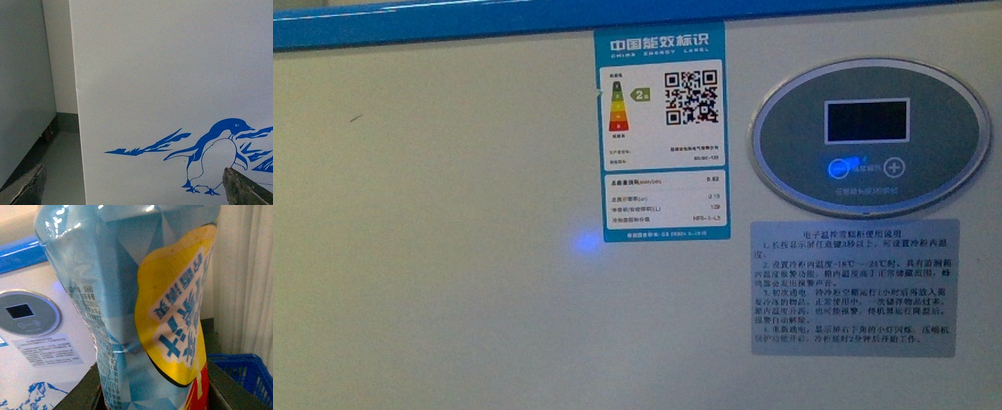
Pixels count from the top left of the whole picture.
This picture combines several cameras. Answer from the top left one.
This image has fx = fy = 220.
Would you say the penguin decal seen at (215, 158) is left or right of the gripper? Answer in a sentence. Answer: Measured against the claw, the penguin decal seen at (215, 158) lies right.
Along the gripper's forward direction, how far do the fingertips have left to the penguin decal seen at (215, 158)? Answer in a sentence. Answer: The gripper's remaining advance to be level with the penguin decal seen at (215, 158) is 161 millimetres.
